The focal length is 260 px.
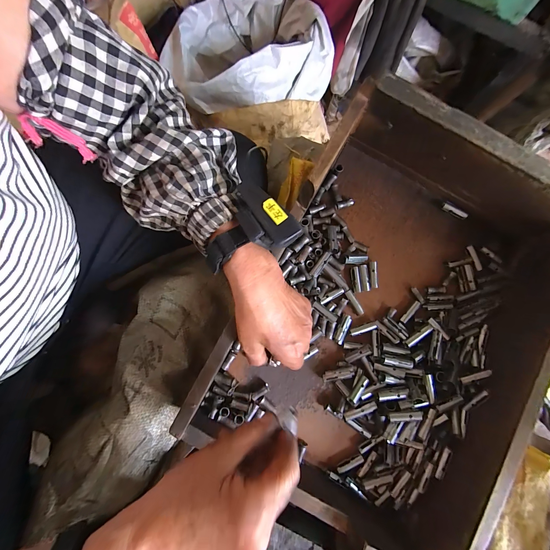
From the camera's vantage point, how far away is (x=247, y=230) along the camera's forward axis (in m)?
0.237

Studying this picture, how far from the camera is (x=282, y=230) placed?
235 mm

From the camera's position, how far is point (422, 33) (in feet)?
2.213

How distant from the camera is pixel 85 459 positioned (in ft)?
1.043

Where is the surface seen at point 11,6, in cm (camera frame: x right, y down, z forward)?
(-15.8, -16.1, 15.5)

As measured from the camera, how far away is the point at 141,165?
23.7 centimetres

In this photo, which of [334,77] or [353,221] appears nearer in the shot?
[353,221]

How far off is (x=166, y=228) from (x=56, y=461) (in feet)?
1.074

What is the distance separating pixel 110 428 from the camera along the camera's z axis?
0.313 m

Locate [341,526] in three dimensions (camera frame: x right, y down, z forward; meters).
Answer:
(0.073, 0.276, 0.283)

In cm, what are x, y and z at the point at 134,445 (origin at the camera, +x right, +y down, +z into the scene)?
(-16.8, 20.5, 31.0)

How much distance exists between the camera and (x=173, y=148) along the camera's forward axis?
23.7 centimetres

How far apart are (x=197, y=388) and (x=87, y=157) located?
0.844 feet

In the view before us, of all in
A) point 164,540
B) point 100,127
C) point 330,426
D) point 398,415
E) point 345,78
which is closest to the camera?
point 164,540

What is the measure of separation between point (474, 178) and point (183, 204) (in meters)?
0.348

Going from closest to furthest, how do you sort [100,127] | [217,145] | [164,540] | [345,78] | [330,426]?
[164,540]
[100,127]
[217,145]
[330,426]
[345,78]

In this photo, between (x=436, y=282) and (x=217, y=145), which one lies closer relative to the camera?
(x=217, y=145)

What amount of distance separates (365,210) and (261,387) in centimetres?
28.7

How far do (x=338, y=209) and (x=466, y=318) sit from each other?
9.04 inches

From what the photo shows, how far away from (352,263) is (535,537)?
46.6 centimetres

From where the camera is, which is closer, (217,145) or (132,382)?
(217,145)

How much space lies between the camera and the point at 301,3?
0.580 meters

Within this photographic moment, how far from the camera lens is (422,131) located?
0.300 m
